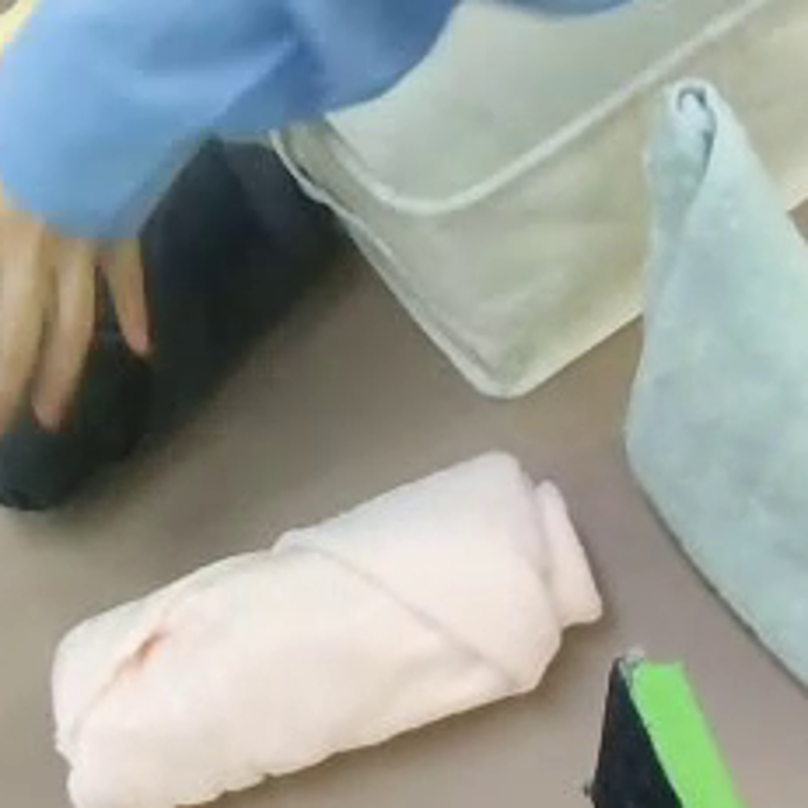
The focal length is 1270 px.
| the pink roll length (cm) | 21.2 |
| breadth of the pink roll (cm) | 8.2 |
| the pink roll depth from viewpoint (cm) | 44.4 |
